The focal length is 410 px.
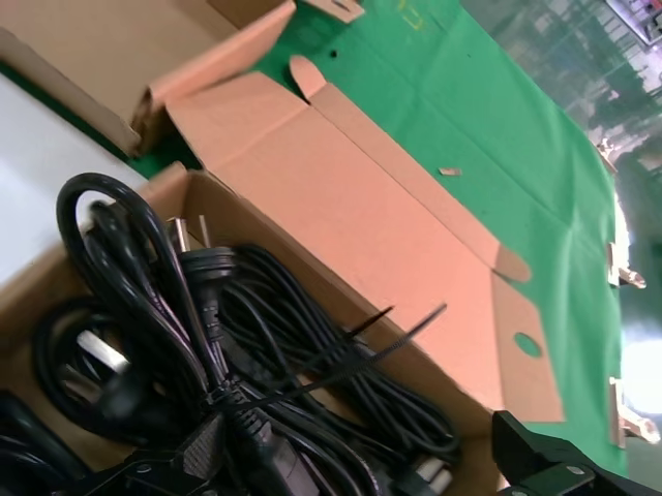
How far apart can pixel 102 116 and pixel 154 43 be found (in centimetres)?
10.3

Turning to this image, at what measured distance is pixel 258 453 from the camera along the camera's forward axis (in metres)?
0.166

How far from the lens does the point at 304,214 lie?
9.84 inches

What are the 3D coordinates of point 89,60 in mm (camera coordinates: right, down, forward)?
(-160, -125, 263)

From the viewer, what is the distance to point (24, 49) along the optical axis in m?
0.214

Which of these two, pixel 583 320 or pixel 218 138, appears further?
pixel 583 320

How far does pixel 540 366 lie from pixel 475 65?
1.460 feet

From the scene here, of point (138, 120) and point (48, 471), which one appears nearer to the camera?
point (48, 471)

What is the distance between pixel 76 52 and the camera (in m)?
0.260

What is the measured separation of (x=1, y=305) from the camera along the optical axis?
0.475 feet

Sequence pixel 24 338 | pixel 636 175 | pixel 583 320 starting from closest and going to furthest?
pixel 24 338 → pixel 583 320 → pixel 636 175

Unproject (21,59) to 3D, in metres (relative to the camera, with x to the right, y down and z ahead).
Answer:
(-0.172, -0.106, 0.221)

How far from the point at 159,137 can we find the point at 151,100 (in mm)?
41

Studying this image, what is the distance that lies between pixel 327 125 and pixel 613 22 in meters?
5.982

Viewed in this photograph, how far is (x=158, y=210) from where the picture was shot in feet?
0.681

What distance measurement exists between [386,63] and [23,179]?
14.73 inches

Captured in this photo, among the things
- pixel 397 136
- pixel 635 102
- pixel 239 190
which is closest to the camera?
pixel 239 190

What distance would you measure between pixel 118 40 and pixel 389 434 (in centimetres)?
31.8

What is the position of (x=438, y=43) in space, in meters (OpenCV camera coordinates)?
(0.141, -0.279, 0.542)

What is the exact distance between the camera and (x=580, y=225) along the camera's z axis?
549mm

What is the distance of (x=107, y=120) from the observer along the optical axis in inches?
8.94

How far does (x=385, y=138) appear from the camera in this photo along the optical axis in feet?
1.295

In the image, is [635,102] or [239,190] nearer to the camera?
[239,190]
